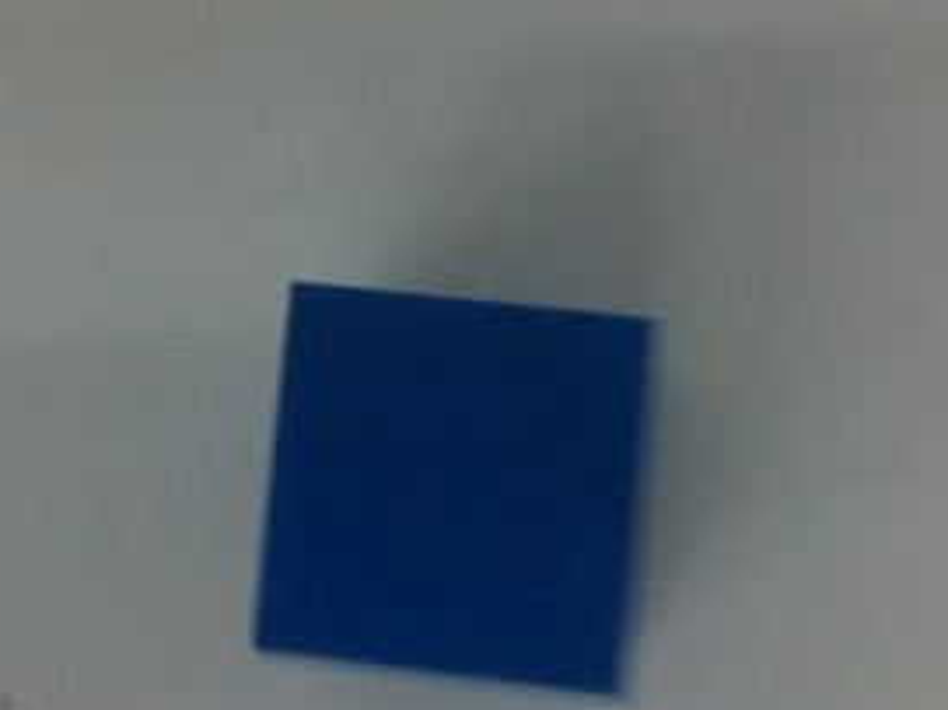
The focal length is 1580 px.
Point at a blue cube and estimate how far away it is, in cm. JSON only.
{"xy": [463, 403], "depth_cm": 21.2}
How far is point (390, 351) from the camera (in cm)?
21.4
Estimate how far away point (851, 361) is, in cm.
25.5
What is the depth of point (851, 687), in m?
0.252
